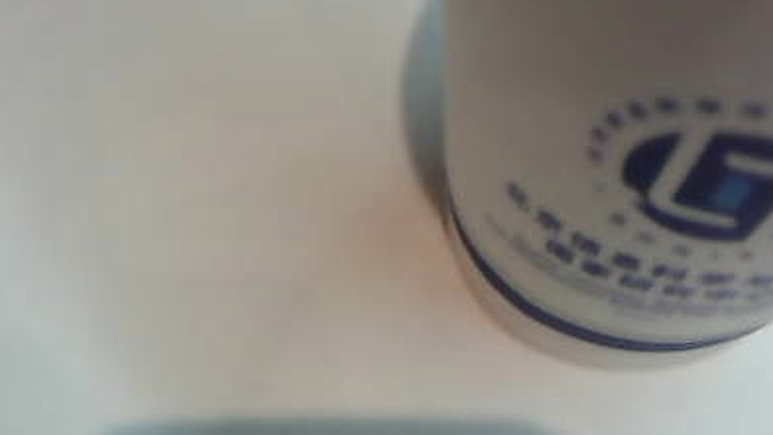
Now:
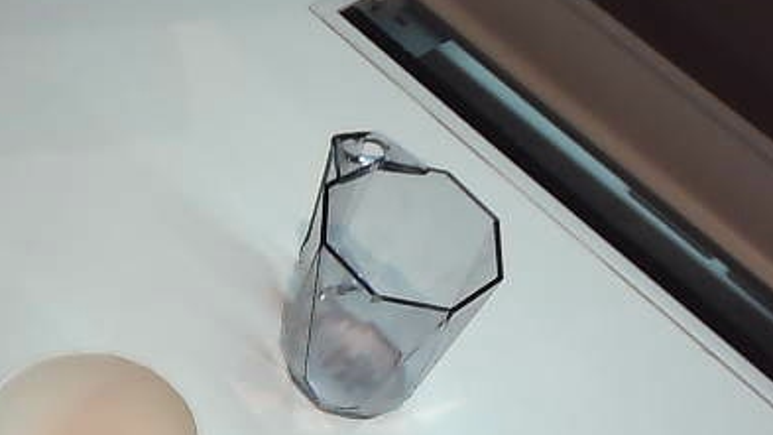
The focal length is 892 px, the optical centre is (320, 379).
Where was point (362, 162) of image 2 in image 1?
out of view
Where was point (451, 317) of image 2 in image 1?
out of view
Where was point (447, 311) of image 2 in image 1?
out of view
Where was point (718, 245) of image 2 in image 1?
out of view
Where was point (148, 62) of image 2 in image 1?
out of view
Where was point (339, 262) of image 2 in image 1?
out of view
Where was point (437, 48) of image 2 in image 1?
out of view
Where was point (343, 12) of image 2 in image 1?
out of view
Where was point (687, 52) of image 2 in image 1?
out of view
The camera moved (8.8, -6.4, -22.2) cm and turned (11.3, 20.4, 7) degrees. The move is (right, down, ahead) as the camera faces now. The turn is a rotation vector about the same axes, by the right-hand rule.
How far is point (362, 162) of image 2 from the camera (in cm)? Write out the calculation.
In image 1: out of view, so can't triangulate
Depth: about 37.7 cm
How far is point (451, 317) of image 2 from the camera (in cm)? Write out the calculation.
In image 1: out of view, so can't triangulate
Depth: about 35.0 cm
